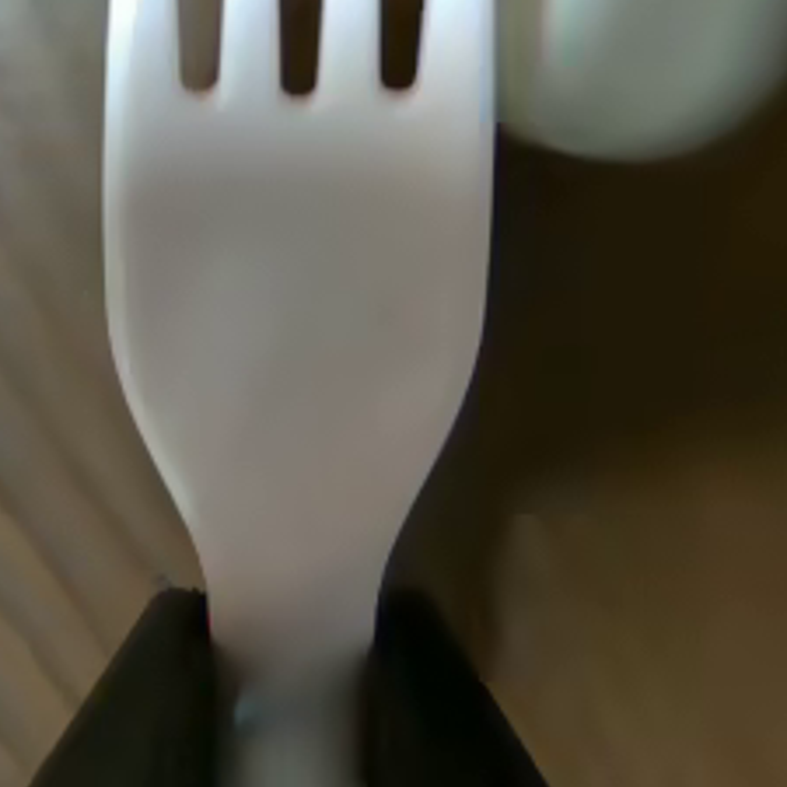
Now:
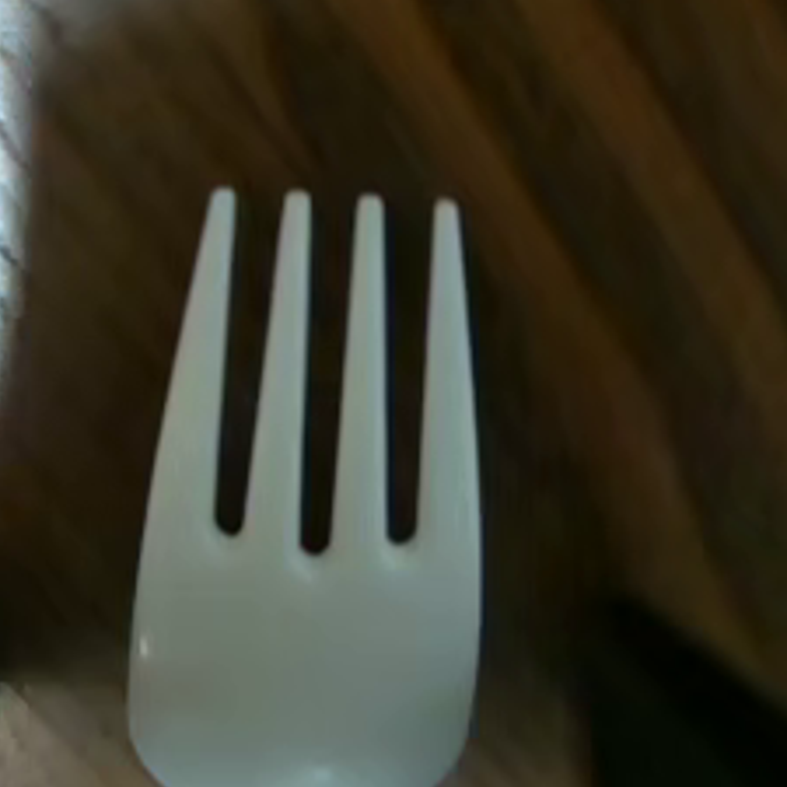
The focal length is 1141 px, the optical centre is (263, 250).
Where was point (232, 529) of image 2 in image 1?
moved
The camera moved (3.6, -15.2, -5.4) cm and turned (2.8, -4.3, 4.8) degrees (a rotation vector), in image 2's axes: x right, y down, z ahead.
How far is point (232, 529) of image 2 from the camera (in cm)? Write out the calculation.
In image 1: it moved, so can't triangulate
Depth ~ 8.7 cm
